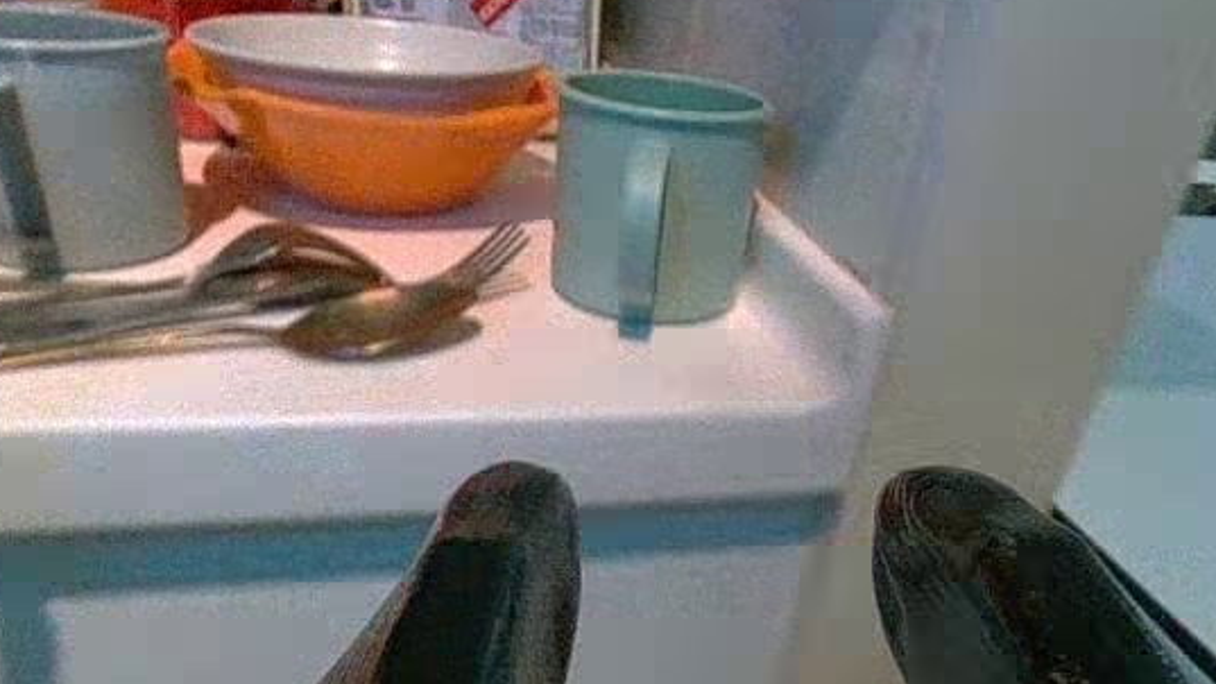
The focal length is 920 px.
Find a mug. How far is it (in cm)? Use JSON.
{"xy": [662, 152], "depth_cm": 31.3}
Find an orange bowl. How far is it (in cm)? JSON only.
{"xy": [361, 159], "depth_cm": 38.4}
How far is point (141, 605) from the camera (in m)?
0.293
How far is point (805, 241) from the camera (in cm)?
35.2
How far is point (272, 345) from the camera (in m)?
0.303
